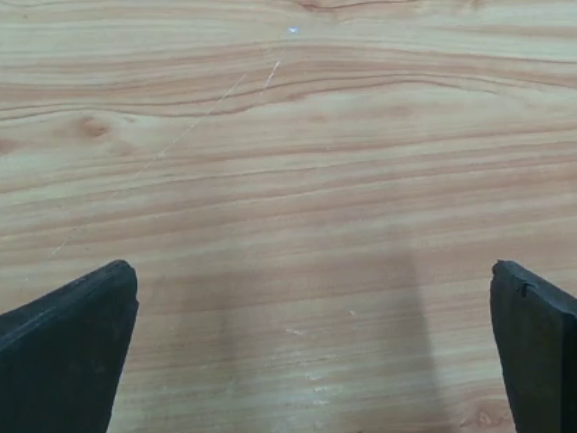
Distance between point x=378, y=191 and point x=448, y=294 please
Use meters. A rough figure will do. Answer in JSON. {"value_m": 0.04}
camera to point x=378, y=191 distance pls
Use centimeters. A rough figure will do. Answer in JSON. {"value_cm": 21}
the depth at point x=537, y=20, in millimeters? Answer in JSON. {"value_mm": 247}
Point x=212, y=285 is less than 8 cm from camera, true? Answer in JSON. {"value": false}
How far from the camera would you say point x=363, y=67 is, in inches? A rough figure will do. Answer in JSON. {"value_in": 9}
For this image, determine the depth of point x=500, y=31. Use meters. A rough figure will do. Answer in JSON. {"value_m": 0.24}
